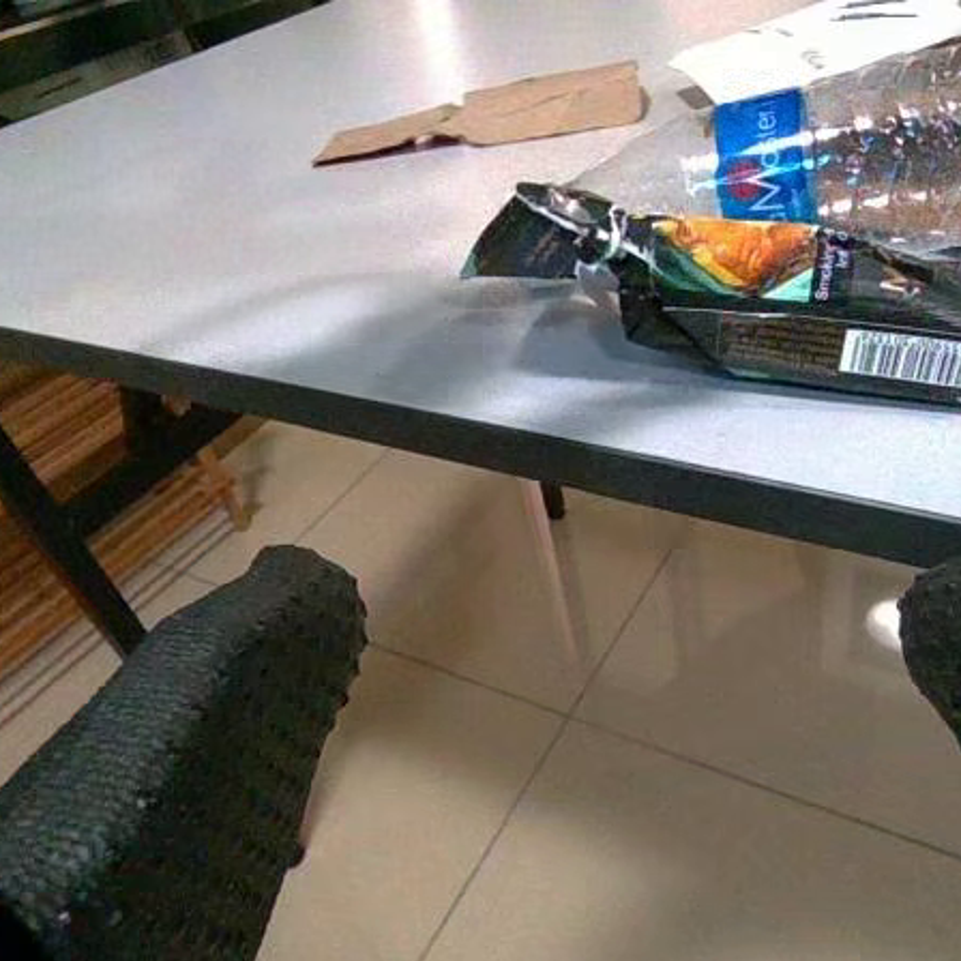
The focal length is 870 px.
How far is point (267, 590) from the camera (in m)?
0.085
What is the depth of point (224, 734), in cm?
6.8
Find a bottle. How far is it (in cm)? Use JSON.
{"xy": [951, 144], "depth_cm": 21.8}
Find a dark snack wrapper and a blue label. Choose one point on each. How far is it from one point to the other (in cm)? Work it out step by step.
Dark snack wrapper: pixel (784, 301), depth ≈ 19.5 cm
Blue label: pixel (764, 176), depth ≈ 23.0 cm
Gap across the image ≈ 4.1 cm
Depth gap = 23.0 − 19.5 = 3.5 cm
Total distance = √(gap across the image² + depth gap²) = √(4.1² + 3.5²) = 5.4 cm
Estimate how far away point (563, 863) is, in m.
0.848
